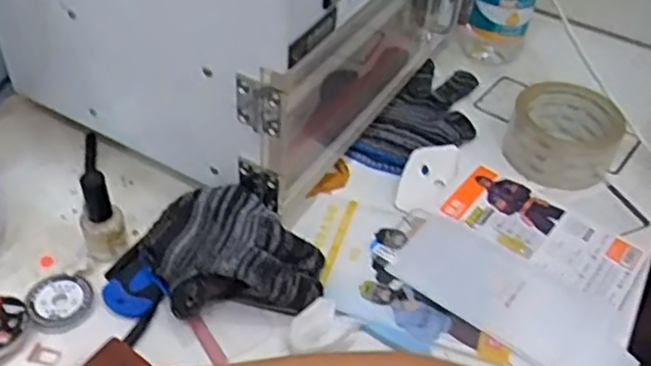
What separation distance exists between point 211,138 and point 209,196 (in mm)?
45

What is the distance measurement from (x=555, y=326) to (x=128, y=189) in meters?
0.371

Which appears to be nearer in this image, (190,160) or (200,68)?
(200,68)

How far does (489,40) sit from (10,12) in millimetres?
486

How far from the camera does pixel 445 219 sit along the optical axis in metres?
0.576

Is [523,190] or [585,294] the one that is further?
[523,190]

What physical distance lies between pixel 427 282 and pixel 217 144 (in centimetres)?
19.6

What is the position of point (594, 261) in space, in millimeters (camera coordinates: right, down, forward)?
(219, 64, 551)

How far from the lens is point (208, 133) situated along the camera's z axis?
52.3 centimetres

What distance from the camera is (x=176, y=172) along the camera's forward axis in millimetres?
580

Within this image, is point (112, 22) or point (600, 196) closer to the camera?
point (112, 22)

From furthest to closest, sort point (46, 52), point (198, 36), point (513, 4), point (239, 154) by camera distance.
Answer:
point (513, 4), point (46, 52), point (239, 154), point (198, 36)

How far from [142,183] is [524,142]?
34.5cm

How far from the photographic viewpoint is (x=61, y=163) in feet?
1.999

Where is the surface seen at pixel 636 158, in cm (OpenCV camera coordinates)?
(29.7, -2.4, 64.6)

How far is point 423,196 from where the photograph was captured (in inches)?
23.80

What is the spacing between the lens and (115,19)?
497 millimetres

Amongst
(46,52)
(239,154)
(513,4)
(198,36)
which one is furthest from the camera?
(513,4)

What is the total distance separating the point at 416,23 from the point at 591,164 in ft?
0.708

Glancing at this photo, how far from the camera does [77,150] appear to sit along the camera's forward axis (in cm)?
61.8

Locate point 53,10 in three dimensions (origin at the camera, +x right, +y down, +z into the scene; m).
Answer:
(-0.211, -0.134, 0.526)

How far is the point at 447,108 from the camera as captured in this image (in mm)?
693

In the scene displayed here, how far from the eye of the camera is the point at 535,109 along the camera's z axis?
667mm
